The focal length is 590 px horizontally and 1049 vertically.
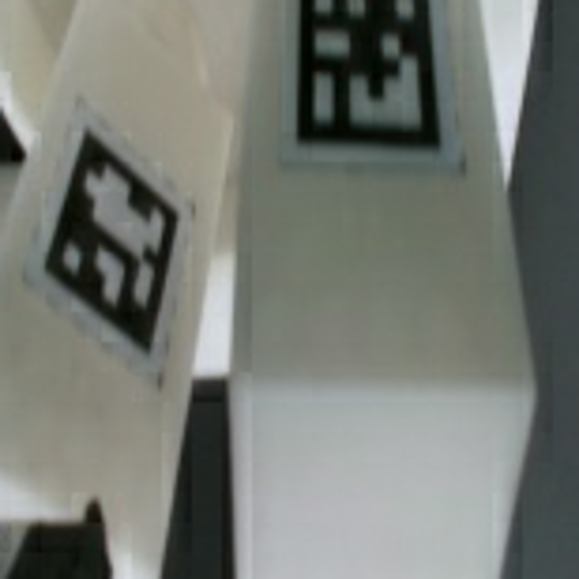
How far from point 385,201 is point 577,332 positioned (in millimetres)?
159

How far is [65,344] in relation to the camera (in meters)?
0.10

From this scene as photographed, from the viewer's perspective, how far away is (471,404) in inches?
2.65

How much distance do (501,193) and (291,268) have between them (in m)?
0.03

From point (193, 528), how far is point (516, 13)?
0.16 metres

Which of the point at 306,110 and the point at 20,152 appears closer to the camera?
the point at 306,110

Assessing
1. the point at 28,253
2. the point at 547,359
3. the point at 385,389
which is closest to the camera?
the point at 385,389

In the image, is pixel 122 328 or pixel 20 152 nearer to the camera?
pixel 122 328

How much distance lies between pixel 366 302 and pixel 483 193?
0.02 meters

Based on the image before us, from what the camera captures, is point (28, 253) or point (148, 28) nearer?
point (28, 253)

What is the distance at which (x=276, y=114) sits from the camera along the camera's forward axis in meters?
0.08

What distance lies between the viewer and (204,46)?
15.2cm

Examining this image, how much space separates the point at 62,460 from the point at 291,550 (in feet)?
0.13

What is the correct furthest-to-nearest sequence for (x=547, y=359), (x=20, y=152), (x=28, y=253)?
(x=547, y=359) > (x=20, y=152) > (x=28, y=253)

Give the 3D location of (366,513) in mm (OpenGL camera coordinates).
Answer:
(10, -16, -74)

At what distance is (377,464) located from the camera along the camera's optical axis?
71mm

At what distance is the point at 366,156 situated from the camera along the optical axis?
7.8 cm

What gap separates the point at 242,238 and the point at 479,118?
0.110 ft

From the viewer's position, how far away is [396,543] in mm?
77

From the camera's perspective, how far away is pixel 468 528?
75mm

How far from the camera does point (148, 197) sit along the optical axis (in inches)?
4.61

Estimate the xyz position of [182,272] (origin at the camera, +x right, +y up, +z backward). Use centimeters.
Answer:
(-2.1, 0.2, -11.7)

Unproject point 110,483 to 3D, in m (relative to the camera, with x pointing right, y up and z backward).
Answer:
(-0.029, -0.017, -0.098)
